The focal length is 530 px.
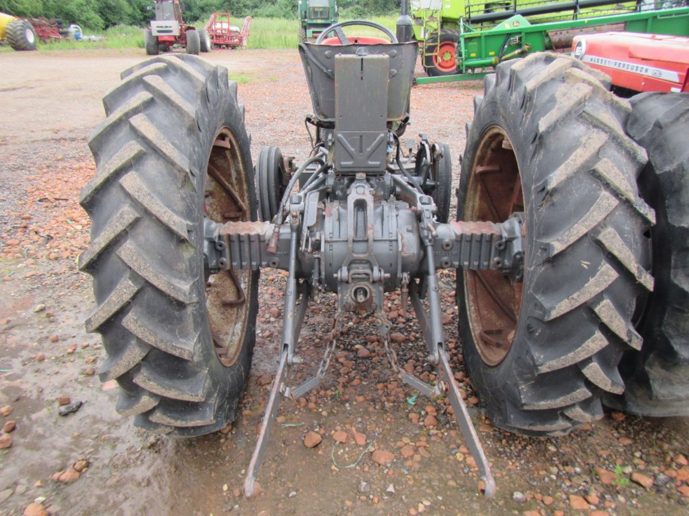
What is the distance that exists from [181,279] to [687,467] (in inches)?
101

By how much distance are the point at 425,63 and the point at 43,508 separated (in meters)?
14.3

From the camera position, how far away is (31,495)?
2.50 metres

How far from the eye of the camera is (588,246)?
80.5 inches

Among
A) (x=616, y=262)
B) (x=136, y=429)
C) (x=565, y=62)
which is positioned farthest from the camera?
(x=136, y=429)

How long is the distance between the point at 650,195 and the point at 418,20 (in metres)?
15.2

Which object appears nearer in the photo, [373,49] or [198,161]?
[198,161]

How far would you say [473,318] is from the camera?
10.5ft

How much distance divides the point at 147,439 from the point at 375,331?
164cm

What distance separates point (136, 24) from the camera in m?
44.8

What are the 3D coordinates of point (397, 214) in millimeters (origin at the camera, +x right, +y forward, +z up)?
(286, 2855, 235)

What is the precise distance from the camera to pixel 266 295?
14.4 ft

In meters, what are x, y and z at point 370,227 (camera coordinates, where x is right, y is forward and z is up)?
(0.13, 2.63, 0.15)

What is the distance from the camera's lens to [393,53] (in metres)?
3.21

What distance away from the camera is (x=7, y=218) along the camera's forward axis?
5816 millimetres

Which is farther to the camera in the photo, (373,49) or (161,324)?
(373,49)

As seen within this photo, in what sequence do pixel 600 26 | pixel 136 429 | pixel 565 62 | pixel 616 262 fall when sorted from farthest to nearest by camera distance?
pixel 600 26 > pixel 136 429 > pixel 565 62 > pixel 616 262

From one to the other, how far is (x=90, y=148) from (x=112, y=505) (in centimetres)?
163

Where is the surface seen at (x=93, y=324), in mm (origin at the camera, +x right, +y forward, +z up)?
(-994, 2078, -265)

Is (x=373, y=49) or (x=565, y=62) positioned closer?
(x=565, y=62)

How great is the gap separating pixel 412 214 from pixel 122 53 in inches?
1053

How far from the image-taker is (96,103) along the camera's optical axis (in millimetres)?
12789

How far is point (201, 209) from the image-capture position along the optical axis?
2.34 meters
